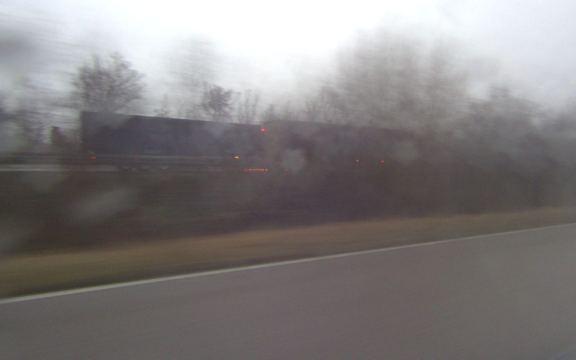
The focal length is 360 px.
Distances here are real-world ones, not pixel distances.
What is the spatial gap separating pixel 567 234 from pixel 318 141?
24.3 feet

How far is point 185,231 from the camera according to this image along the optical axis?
32.0 ft

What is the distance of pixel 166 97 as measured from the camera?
11661 mm

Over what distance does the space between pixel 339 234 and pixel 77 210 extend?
20.7ft

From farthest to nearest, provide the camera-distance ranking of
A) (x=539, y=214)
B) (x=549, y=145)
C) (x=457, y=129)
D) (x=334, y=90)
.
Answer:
(x=549, y=145), (x=334, y=90), (x=457, y=129), (x=539, y=214)

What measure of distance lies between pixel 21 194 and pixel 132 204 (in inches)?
95.6

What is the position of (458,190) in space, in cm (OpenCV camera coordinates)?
(713, 42, 1491)

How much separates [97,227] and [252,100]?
7.48 metres

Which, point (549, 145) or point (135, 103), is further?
point (549, 145)

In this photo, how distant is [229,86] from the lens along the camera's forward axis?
14435 millimetres

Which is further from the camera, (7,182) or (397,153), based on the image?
(397,153)

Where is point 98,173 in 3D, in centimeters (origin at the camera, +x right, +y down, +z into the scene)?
(-470, -16, 903)

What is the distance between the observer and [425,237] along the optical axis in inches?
309

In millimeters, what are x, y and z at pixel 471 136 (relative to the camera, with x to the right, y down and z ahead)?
(7932, -1831, 15277)

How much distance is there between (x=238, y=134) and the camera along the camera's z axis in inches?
521

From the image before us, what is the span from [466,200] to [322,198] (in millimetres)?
7100

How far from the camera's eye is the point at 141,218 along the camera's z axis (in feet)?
31.5

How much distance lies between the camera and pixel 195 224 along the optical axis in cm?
1033

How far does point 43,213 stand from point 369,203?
9.53 m

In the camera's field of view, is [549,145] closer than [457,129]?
No

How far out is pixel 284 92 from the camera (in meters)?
13.2

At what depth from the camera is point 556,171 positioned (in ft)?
58.9

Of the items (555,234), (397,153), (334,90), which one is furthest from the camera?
(334,90)
